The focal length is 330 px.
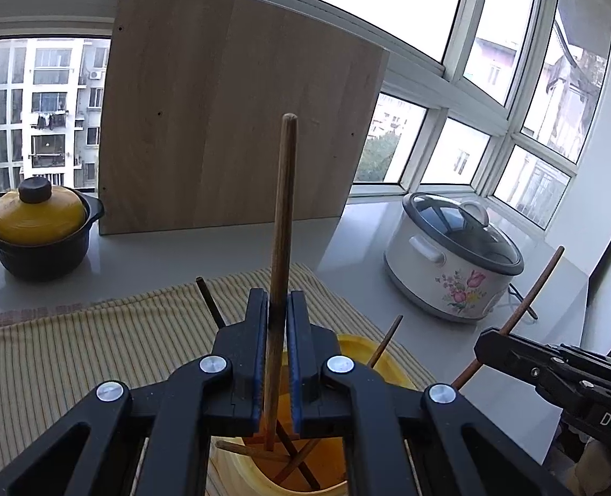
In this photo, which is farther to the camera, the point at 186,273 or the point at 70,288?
the point at 186,273

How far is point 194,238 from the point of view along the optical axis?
1.819ft

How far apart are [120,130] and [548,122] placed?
1835mm

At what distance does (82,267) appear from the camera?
0.402m

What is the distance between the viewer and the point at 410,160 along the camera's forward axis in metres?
1.079

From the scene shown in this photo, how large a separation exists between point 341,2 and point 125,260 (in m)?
0.697

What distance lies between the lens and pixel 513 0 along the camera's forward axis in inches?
36.55

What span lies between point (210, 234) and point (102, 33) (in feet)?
1.298

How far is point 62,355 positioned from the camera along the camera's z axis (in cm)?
28.1

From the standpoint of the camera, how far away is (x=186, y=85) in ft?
1.404

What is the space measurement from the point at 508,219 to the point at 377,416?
68.33 inches

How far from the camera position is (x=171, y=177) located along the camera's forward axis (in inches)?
19.62

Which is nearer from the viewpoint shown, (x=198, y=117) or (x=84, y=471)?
(x=84, y=471)

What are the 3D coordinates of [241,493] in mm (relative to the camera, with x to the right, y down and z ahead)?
(-44, 194, 204)

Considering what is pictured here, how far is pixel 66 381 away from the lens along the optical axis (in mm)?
260

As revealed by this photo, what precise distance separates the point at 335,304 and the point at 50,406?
0.423 meters

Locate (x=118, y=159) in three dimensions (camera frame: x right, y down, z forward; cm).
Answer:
(-28.1, -13.0, 43.0)

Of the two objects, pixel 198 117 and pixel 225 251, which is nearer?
pixel 198 117

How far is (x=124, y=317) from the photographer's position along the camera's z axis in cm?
36.0

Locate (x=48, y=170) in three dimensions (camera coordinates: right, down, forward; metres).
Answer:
(-0.455, -0.129, 0.447)

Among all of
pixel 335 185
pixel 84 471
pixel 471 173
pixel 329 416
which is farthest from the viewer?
pixel 471 173

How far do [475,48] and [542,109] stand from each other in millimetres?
697

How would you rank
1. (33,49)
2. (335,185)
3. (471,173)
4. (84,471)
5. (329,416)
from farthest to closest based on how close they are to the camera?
(471,173), (335,185), (33,49), (329,416), (84,471)
